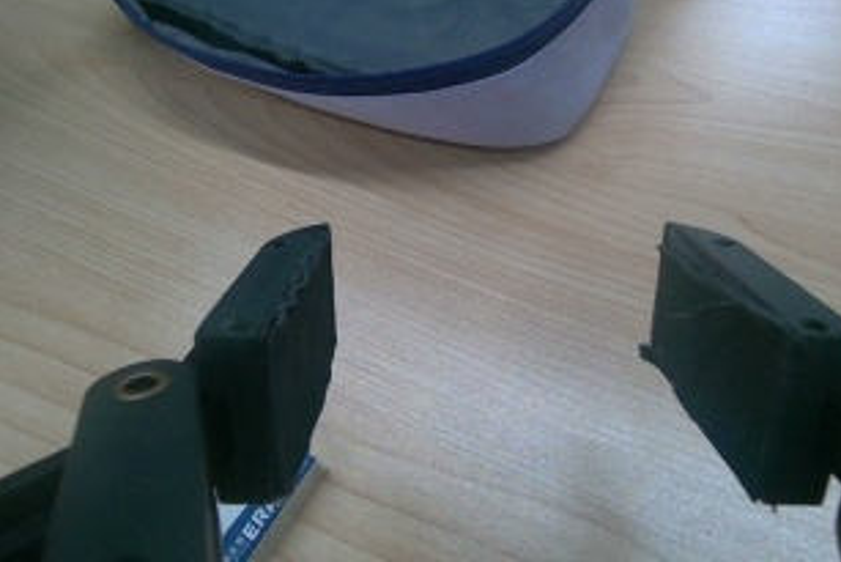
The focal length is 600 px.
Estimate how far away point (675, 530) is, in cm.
13.5
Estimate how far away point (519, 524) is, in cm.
13.9
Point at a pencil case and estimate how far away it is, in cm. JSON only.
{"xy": [431, 20], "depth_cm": 23.7}
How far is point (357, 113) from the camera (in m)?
0.196
